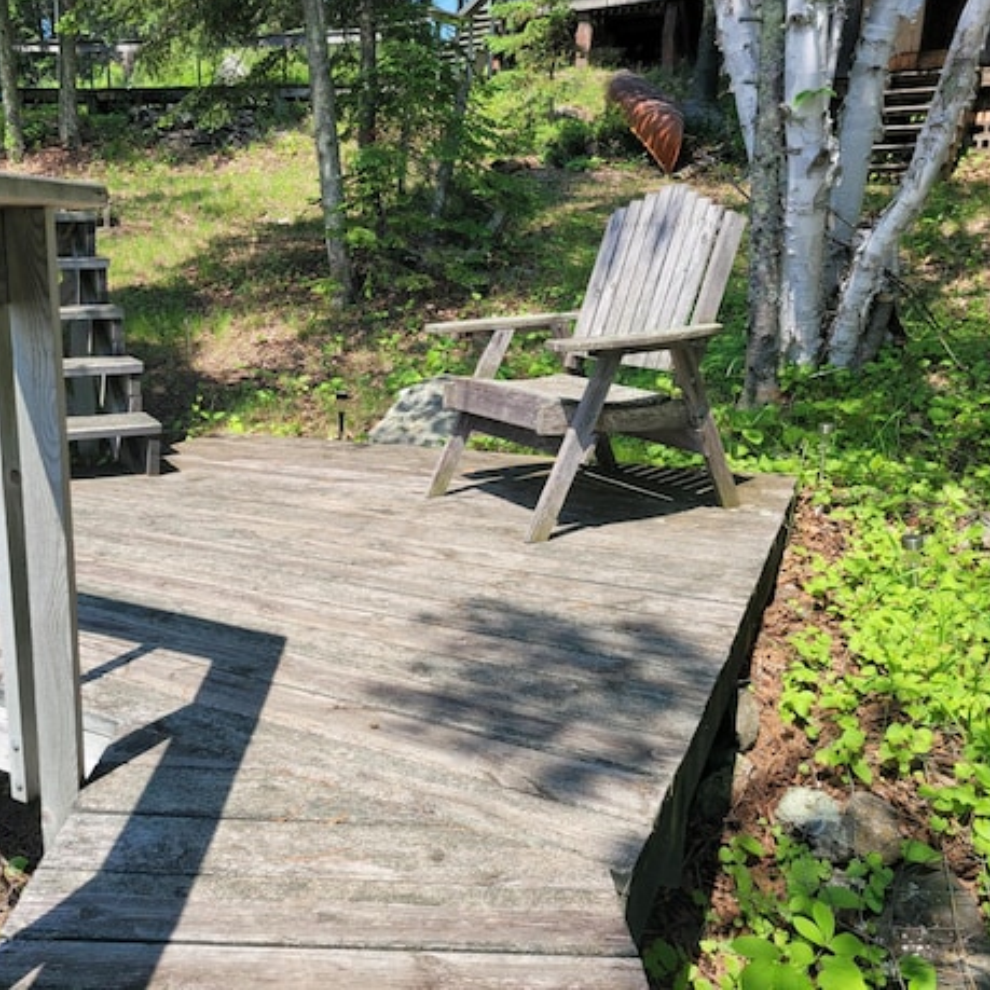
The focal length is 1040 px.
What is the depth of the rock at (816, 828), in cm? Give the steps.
Edge pixels: (778, 801), (850, 854)
Real size ≈ 22.2 cm
Size in the image = √((850 - 778)² + (854 - 801)²) = 89 px
Distance = focal length · real size / size in the image = 1040 · 22.2 / 89 = 259.4 cm
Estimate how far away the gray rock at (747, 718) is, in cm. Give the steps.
Edge pixels: (747, 685), (747, 751)
Real size ≈ 18.8 cm
Size in the image = 751 - 685 = 66 px
Distance = focal length · real size / size in the image = 1040 · 18.8 / 66 = 296.2 cm
